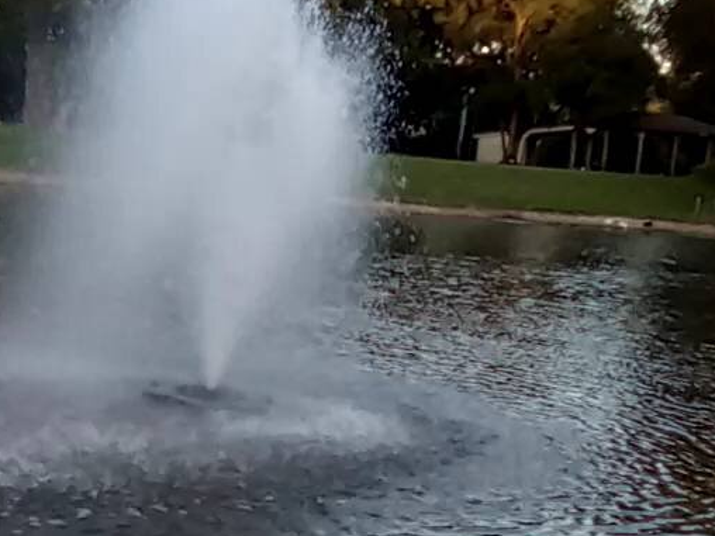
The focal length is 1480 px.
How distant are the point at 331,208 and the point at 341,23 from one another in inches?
658

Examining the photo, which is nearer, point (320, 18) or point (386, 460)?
point (386, 460)

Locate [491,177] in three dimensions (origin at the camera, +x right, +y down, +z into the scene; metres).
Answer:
(5.07, -3.42, 58.17)

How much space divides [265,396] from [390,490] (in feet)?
11.5

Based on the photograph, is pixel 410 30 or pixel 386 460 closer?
pixel 386 460

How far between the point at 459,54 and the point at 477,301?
5273 cm

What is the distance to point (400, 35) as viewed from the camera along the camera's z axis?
2747 inches

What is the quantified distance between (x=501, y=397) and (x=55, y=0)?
131ft

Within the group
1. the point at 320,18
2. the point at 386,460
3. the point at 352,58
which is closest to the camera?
the point at 386,460

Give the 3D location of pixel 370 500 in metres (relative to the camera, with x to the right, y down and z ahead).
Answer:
(0.11, 1.88, 11.97)

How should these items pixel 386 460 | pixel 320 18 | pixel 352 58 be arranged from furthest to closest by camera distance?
pixel 352 58 > pixel 320 18 > pixel 386 460

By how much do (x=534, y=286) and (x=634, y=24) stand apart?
51.5m

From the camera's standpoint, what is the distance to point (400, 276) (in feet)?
97.5

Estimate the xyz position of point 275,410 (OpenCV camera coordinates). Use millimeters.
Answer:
(-830, 1437, 14911)

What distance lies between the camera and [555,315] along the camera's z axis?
25.6 m

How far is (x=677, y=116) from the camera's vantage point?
246ft

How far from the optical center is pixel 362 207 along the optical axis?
164ft

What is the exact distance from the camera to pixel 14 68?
68.4 metres

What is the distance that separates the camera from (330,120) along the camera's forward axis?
2102 cm

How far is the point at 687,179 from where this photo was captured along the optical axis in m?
62.7

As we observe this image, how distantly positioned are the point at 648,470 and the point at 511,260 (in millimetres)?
22018

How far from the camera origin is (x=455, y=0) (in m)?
75.7
